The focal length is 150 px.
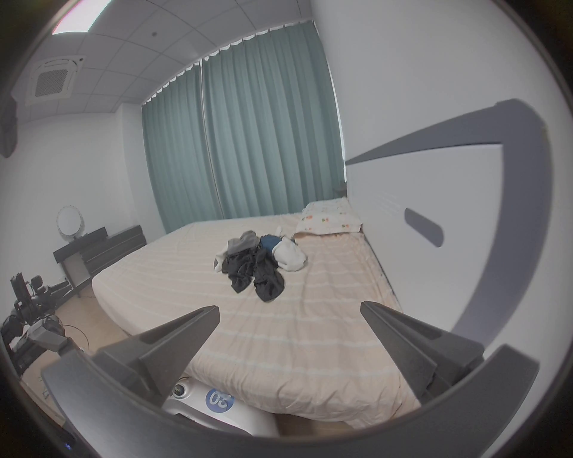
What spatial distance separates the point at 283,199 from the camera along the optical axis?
75.78 inches

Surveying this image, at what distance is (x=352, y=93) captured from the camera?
67.7 centimetres

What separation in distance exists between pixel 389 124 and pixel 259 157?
1.69 meters

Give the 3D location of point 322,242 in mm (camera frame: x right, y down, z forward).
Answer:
(206, 72, 865)

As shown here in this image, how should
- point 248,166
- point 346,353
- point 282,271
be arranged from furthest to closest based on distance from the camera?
point 248,166, point 282,271, point 346,353

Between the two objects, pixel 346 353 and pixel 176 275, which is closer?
pixel 346 353

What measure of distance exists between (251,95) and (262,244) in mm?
1903

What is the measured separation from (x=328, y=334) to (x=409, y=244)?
0.30 metres

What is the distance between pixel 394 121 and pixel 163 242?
1.89 m

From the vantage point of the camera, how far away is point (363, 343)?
0.30 meters

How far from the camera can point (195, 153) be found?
195.9 centimetres

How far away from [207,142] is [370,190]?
218.3 centimetres

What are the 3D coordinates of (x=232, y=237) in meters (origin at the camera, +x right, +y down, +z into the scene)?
(-0.414, 0.065, 1.173)

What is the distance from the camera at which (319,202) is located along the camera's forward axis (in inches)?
56.84

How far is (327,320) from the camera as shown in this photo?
390 millimetres

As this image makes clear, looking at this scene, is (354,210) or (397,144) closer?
(397,144)

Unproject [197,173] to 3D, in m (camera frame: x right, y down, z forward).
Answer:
(-1.332, -0.843, 2.070)

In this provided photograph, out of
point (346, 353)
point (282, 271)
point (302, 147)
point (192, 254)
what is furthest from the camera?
point (302, 147)

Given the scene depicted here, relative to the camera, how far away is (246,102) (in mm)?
1559

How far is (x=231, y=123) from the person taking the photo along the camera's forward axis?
1700 millimetres

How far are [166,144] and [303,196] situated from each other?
247.7 cm

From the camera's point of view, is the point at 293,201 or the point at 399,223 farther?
the point at 293,201

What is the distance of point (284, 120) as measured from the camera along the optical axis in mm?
1572
